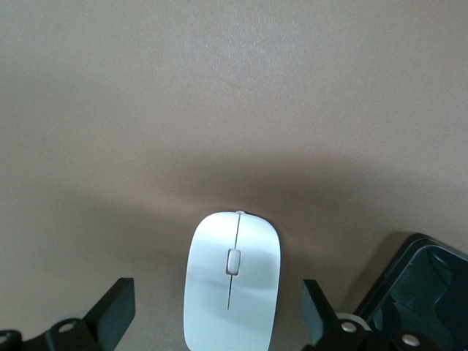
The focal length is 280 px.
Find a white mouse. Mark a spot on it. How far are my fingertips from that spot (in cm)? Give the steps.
Where the fingertips would meet: at (218, 285), depth ≈ 16.4 cm
White mouse: at (235, 256), depth ≈ 17.8 cm
Ahead = object depth - fingertip depth = 17.8 - 16.4 = 1.4 cm
Right of the fingertips ≈ 1.0 cm
Down from the fingertips ≈ -1.4 cm
Straight-line distance = sqrt(ahead^2 + right^2 + down^2) = sqrt(1.4^2 + 1.0^2 + (-1.4)^2) = 2.2 cm
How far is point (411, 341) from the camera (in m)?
0.095
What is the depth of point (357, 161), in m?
0.169
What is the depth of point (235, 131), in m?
0.174
